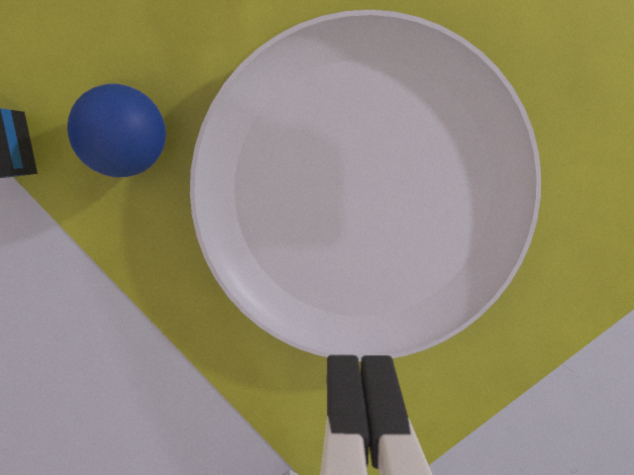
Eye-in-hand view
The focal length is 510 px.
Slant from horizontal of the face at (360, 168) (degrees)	0 deg
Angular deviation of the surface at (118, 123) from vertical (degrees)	67 deg
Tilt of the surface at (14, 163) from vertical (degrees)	0 deg
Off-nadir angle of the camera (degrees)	10 deg
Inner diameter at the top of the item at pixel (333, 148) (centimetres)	15 centimeters
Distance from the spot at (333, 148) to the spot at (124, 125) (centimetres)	9 centimeters
